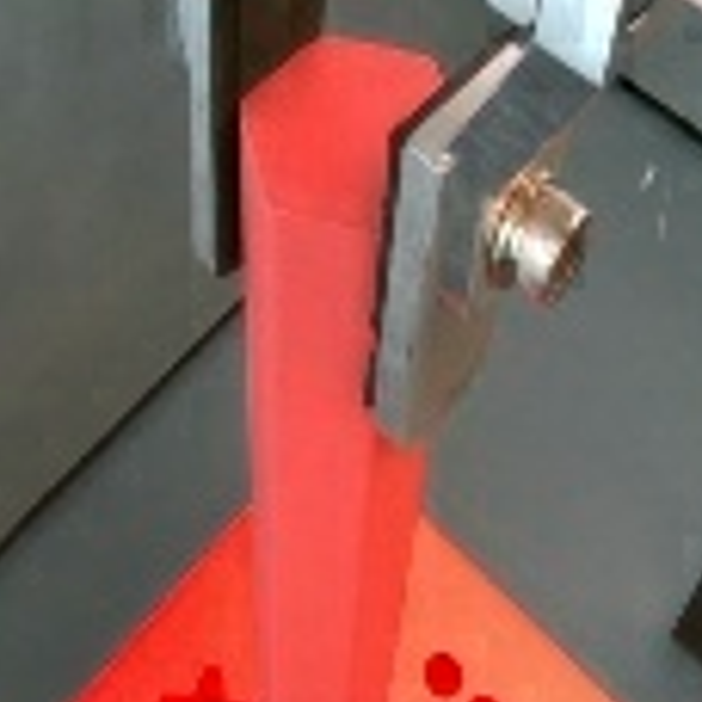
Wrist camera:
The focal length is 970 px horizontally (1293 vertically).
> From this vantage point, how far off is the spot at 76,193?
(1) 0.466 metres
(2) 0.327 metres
1
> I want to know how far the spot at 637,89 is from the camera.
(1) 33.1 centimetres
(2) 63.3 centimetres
2
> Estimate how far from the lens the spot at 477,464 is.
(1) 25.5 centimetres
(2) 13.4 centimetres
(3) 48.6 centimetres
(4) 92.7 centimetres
3
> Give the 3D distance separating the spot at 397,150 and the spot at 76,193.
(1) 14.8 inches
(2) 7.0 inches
1
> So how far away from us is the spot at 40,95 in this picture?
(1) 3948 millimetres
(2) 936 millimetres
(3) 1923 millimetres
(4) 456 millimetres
4
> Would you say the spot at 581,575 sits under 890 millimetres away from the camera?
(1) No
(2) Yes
2
